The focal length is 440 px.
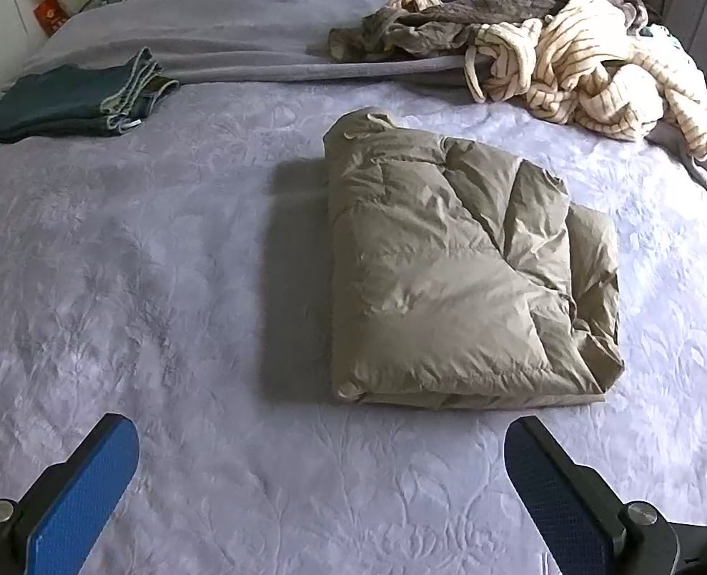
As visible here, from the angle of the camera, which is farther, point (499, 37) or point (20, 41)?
point (20, 41)

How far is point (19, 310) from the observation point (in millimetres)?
436

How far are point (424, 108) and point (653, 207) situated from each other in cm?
41.7

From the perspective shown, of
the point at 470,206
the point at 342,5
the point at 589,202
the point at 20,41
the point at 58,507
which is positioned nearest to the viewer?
the point at 58,507

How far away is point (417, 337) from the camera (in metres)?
0.35

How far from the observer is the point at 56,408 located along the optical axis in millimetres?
371

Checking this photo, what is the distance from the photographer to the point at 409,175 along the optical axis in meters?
0.43

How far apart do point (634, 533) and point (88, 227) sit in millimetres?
616

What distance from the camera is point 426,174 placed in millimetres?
434

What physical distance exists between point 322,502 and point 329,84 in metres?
0.67

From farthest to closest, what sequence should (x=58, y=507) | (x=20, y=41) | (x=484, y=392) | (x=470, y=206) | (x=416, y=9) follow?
1. (x=20, y=41)
2. (x=416, y=9)
3. (x=470, y=206)
4. (x=484, y=392)
5. (x=58, y=507)

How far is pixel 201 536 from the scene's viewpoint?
32.3 cm

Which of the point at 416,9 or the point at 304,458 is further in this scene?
the point at 416,9

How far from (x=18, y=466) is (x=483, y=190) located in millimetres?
547

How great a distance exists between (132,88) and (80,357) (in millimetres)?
520

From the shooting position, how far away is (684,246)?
532mm

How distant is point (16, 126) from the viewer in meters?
0.63

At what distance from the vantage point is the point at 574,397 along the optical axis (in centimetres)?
38.5

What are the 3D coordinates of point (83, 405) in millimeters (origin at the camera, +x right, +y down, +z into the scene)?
(-274, 122, 380)

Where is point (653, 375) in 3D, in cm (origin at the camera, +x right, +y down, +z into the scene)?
(35.4, 10.1, 42.3)

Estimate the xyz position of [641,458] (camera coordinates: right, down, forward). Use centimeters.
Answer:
(30.5, 17.6, 36.5)

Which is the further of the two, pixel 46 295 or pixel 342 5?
pixel 342 5

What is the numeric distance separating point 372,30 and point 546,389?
0.66 meters
